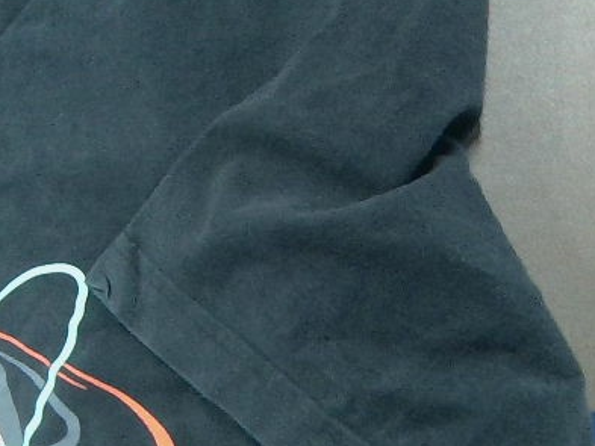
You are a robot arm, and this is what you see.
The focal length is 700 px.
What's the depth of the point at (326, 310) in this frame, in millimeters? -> 219 mm
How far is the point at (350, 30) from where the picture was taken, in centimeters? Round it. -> 24 cm
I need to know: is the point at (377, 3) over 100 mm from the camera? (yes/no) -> Yes
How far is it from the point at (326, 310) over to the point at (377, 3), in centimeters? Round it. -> 10 cm
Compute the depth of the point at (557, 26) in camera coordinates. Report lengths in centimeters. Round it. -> 23 cm
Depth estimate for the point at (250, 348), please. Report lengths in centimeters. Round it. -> 23 cm
